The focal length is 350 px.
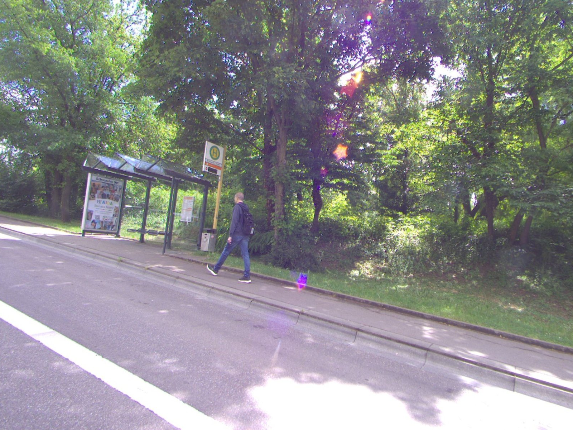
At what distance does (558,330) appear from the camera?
20.3 ft

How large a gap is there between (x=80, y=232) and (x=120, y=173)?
341 centimetres

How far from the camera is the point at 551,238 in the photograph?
453 inches

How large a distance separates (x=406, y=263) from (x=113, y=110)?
47.7 ft

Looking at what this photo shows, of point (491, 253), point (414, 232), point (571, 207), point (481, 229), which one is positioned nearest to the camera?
point (571, 207)

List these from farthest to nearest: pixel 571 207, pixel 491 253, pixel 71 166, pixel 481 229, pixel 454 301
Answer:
pixel 71 166
pixel 481 229
pixel 491 253
pixel 571 207
pixel 454 301

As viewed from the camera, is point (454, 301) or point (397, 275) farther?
point (397, 275)

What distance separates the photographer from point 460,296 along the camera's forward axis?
908 cm

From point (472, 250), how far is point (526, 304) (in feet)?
11.8

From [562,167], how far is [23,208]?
1009 inches

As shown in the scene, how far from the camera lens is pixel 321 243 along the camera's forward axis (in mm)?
14574

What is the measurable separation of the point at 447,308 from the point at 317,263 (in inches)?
187

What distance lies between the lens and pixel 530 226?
37.7 ft

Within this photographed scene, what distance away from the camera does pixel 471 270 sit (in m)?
11.1

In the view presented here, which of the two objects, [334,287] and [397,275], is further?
[397,275]

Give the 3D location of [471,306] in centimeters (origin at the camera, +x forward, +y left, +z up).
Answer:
(788, -428, -204)

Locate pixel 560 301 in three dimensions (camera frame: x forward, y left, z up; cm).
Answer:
(885, -724, -220)

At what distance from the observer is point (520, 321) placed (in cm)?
673

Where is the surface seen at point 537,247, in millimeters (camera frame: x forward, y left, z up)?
(11904, -8854, -1079)

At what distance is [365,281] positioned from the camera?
10544 mm

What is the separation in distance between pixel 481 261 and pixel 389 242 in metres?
3.39

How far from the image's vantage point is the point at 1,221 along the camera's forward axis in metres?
15.2

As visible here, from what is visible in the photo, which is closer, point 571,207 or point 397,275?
point 571,207
